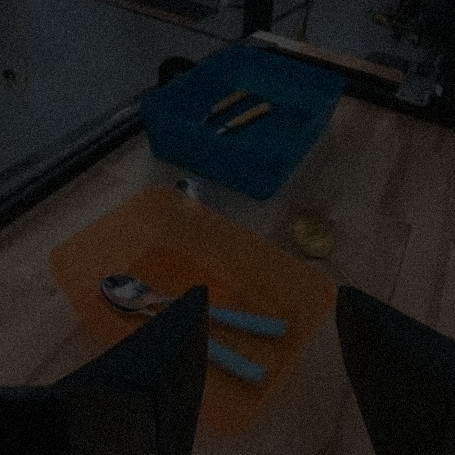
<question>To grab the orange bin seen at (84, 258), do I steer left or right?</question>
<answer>Left</answer>
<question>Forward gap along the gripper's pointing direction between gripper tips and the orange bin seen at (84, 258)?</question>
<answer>20.6 cm</answer>
